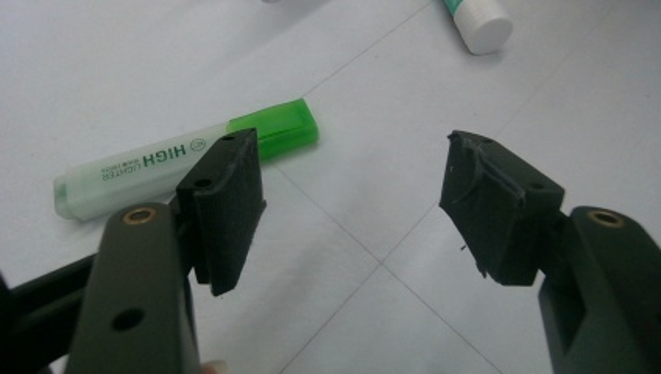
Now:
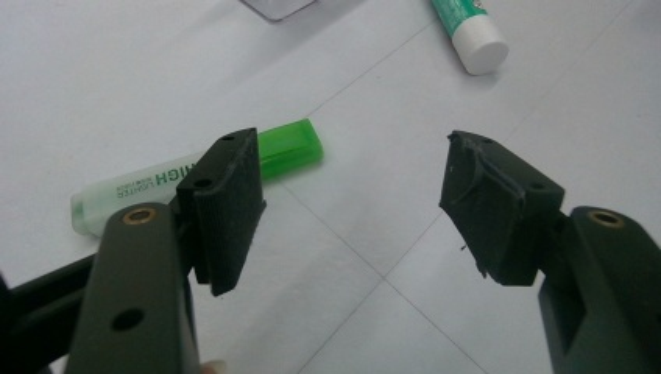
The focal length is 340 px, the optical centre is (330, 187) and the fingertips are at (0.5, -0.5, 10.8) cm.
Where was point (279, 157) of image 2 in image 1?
[272, 138]
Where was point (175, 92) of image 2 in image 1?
[164, 72]
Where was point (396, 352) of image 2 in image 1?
[394, 339]
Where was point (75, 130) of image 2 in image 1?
[60, 111]
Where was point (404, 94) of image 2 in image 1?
[403, 74]
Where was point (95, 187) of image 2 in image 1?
[80, 170]
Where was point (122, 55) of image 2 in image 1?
[109, 34]
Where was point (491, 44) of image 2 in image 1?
[495, 21]
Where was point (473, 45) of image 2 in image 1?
[475, 23]
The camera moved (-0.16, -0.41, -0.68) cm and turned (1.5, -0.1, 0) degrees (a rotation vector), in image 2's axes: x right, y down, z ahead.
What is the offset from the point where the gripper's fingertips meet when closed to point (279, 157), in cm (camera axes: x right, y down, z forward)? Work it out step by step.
Match in image 1: (272, 138)
Lens distortion: small, but the parallax is too slight for a reliable depth
Depth by eye: about 17.0 cm
Right of the camera = (x - centre x) * depth / focal length = (279 - 330) * 17.0 / 340 = -2.5 cm
Down from the camera = (y - centre y) * depth / focal length = (157 - 187) * 17.0 / 340 = -1.5 cm
Offset = (right, down, depth) - fingertips = (-2.5, -1.5, 17.0) - (0.5, -0.5, 10.8) = (-3.0, -1.0, 6.2) cm
Would the fingertips close on that exact spot? no
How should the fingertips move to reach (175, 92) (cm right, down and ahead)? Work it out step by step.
Match in image 1: (164, 72)
Lens distortion: small
Corrected for the turn = (164, 72) rotated by (-1.5, 0.1, 0) degrees = (166, 82)
Disparity in y = 82 - 92 = -10 px
Pixels from centre = 82 - 187 = -105 px
Depth = (focal length * move down - pixels from centre * move ahead) / disparity = (340 * (-0.41) - (-105) * (-0.68)) / (-10) = (-139.4 - 71.4) / (-10) = -210.8 / (-10) = 21.1 cm
Right of the camera = (x - centre x) * depth / focal length = (175 - 330) * 21.1 / 340 = -9.6 cm
Down from the camera = (y - centre y) * depth / focal length = (92 - 187) * 21.1 / 340 = -5.9 cm
Offset = (right, down, depth) - fingertips = (-9.6, -5.9, 21.1) - (0.5, -0.5, 10.8) = (-10.1, -5.4, 10.3) cm
Would the fingertips close on that exact spot? no
